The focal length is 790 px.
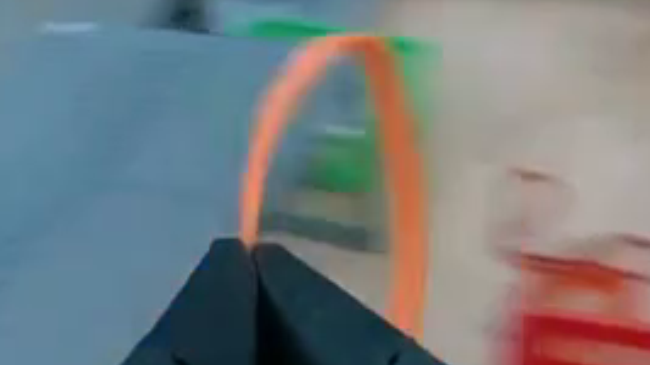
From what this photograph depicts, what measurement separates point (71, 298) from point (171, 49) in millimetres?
182

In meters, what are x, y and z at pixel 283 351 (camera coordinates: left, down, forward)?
(0.005, 0.018, 0.084)

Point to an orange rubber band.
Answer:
(339, 183)

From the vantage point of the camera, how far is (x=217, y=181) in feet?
1.109

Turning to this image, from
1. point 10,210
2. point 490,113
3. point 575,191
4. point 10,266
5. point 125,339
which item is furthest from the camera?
point 490,113

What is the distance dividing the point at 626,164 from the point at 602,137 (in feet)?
0.097

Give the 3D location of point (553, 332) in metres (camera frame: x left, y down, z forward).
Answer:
(-0.098, 0.066, 0.379)

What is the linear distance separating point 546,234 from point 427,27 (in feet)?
0.827

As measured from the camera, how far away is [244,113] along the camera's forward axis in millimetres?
375

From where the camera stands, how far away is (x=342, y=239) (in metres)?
0.494

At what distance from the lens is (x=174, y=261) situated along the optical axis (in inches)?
11.96

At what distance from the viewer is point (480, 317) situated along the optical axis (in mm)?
442

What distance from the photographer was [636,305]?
1.436 feet

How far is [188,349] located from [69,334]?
0.736 feet

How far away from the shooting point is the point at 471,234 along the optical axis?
487mm

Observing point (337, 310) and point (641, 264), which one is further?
point (641, 264)

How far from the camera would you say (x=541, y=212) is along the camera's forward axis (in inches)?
19.50

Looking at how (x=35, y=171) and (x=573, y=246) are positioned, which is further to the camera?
(x=573, y=246)
